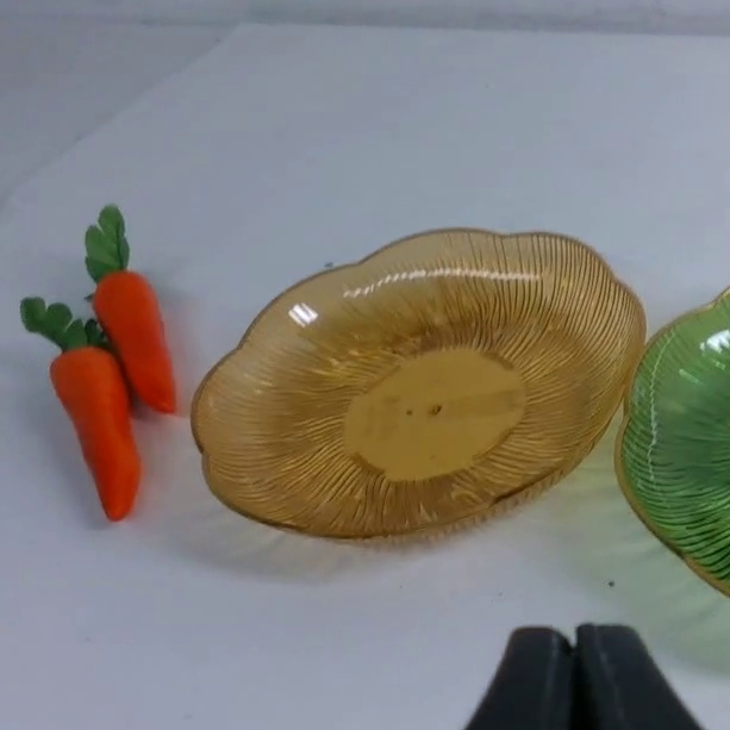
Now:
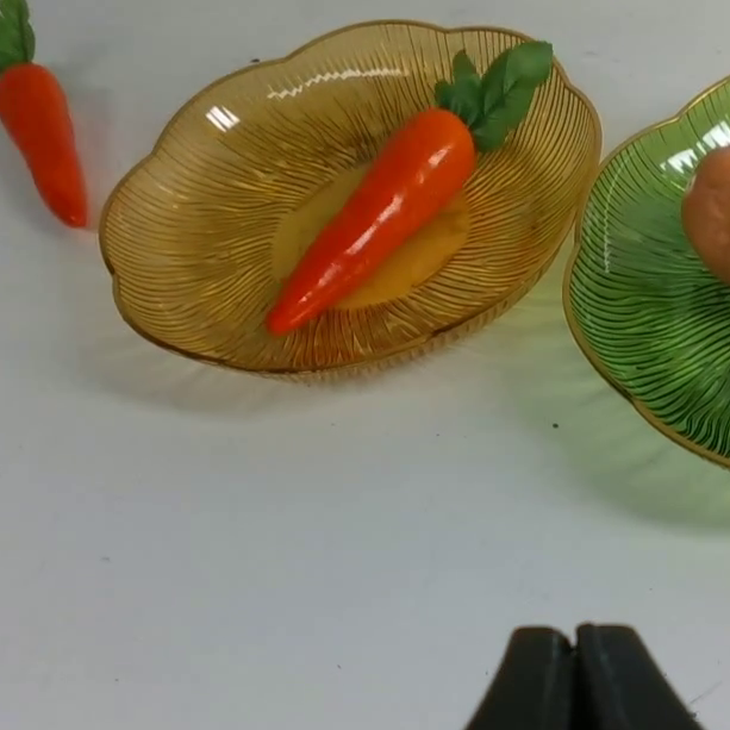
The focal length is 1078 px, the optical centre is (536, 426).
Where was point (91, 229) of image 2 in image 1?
[180, 414]
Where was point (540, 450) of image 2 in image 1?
[597, 608]
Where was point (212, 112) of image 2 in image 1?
[293, 309]
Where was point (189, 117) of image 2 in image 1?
[273, 314]
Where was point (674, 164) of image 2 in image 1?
[712, 344]
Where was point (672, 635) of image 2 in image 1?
out of view
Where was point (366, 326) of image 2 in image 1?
[431, 495]
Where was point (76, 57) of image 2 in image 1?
[166, 264]
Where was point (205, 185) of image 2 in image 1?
[285, 372]
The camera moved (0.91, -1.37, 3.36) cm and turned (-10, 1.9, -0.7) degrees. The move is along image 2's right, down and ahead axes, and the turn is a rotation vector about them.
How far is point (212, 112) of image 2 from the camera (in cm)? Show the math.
Same point in image 1: (293, 309)
Lens distortion: small
With the camera's turn undone = (293, 309) rotated by (10, -1.9, 0.7) degrees = (248, 108)
Disparity in x = 248 - 212 = 36 px
Pixels from centre = 248 - 536 = -288 px
Depth = (focal length * move right - pixels from centre * move ahead) / disparity = (1078 * 0.91 - (-288) * 3.36) / 36 = (980.98 - (-967.68)) / 36 = 1948.66 / 36 = 54.1 cm
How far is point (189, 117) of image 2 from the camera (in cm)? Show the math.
Same point in image 1: (273, 314)
Lens distortion: small
With the camera's turn undone = (273, 314) rotated by (10, -1.9, 0.7) degrees = (227, 113)
Disparity in x = 227 - 189 = 38 px
Pixels from centre = 227 - 536 = -309 px
Depth = (focal length * move right - pixels from centre * move ahead) / disparity = (1078 * 0.91 - (-309) * 3.36) / 38 = (980.98 - (-1038.24)) / 38 = 2019.22 / 38 = 53.1 cm
